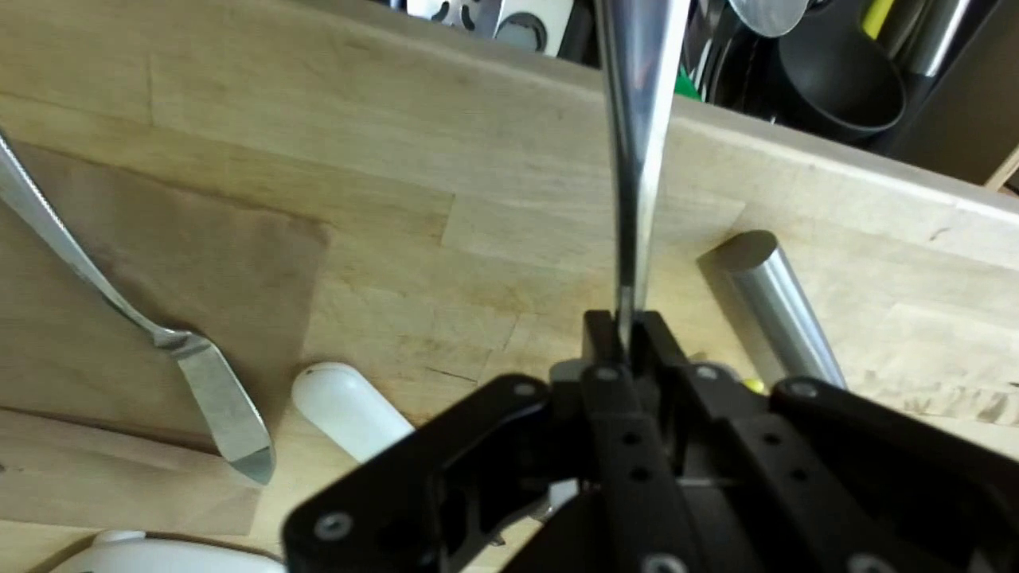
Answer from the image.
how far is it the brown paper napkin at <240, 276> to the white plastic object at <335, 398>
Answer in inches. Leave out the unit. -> 2.4
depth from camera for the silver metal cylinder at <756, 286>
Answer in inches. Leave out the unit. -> 8.7
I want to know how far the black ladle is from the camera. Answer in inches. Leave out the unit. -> 13.7
